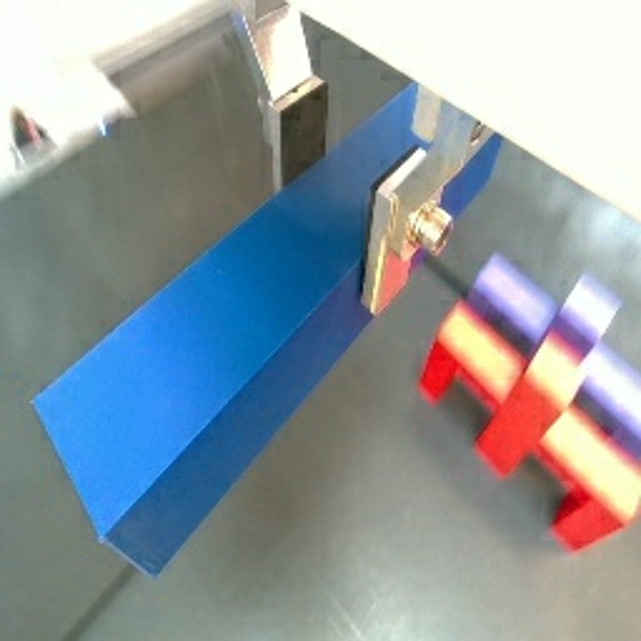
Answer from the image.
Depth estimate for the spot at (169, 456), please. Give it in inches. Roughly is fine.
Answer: Maybe 4 inches.
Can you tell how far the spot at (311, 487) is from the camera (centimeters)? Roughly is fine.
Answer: That's 32 centimeters.
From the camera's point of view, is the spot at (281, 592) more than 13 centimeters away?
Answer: Yep
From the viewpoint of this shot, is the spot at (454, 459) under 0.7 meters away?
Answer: Yep
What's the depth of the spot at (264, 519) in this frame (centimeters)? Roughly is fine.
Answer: The spot at (264, 519) sits about 31 centimeters away.
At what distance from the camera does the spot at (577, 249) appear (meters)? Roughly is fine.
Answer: Looks like 0.40 meters.
